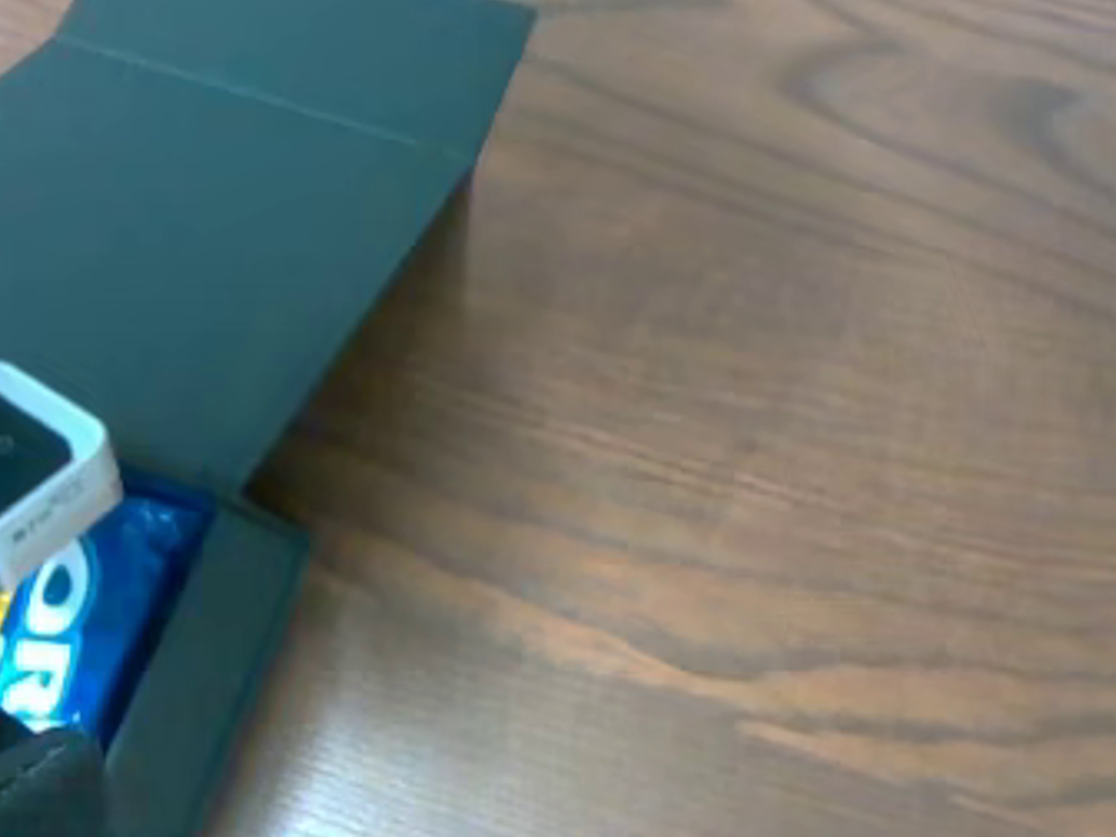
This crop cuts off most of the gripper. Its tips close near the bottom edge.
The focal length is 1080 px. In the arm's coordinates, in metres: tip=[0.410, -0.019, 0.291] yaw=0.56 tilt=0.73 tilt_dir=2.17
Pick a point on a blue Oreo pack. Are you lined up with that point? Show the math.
Blue Oreo pack: pixel (91, 599)
Going straight down, the gripper lands at: (652, 763)
Gap right in the picture ≈ -0.169 m
Gap up in the picture ≈ 0.047 m
Picture right, in the arm's axes = (cos(yaw), sin(yaw)) = (cos(0.56), sin(0.56)) = (0.847, 0.531)
Picture up, in the arm's axes = (-sin(yaw), cos(yaw)) = (-0.531, 0.847)
Move = gap right × picture right + gap up × picture up = -0.169 × (0.847, 0.531) + 0.047 × (-0.531, 0.847) = (-0.168, -0.050) m
New position = tip + move = (0.410, -0.019) + (-0.168, -0.050) = (0.242, -0.069) m
Length of the move = √((-0.168)² + (-0.050)²) = 0.175 m
Lined up (within 0.02 m)? 0.175 ≥ 0.02, so no
